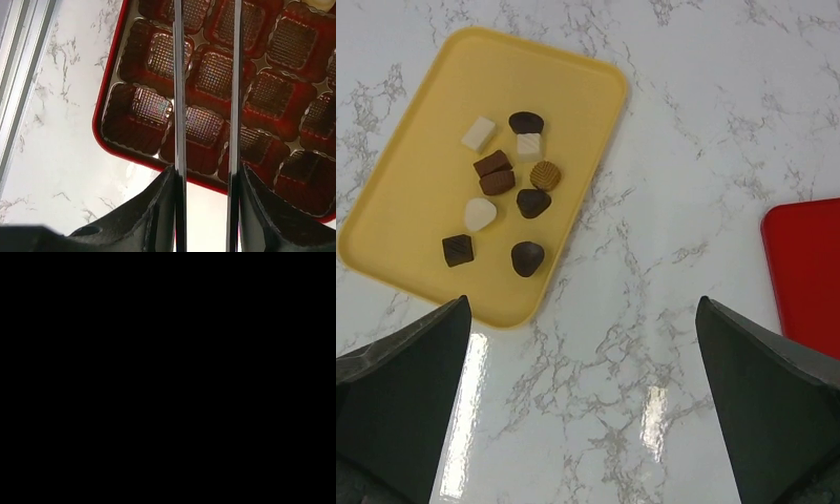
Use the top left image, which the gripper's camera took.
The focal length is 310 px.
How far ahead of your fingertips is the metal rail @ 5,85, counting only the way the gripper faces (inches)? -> 4.6 inches forward.
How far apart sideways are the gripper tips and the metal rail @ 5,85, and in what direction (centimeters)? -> About 17.4 centimeters to the left.
